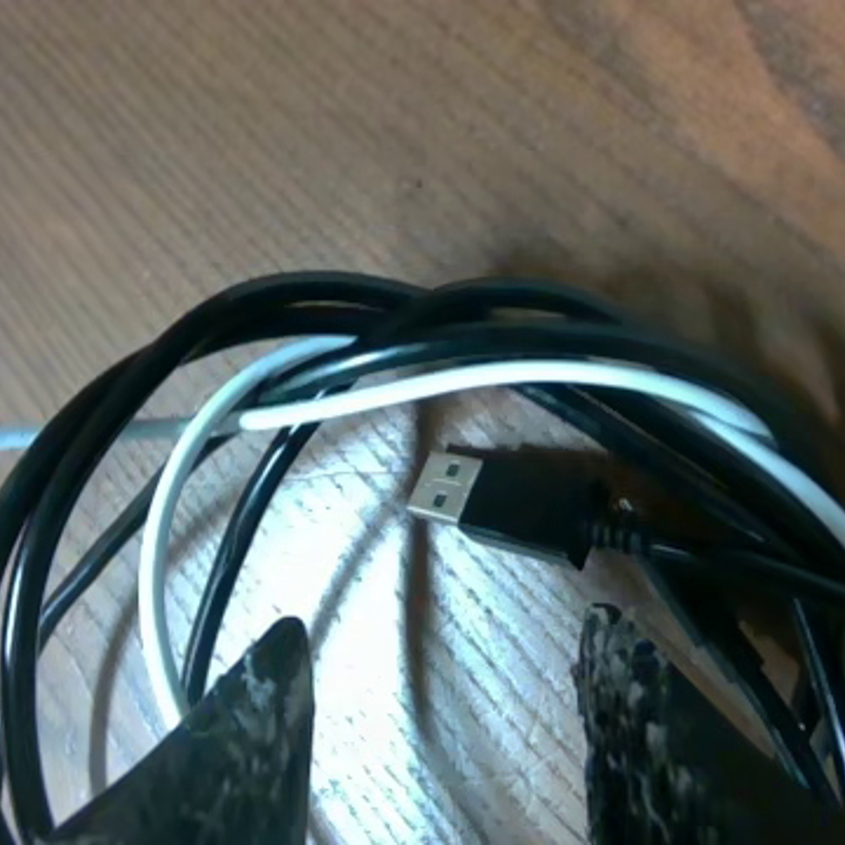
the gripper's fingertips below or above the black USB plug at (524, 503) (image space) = below
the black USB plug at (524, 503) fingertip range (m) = 0.041
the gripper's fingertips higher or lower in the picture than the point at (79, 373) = lower
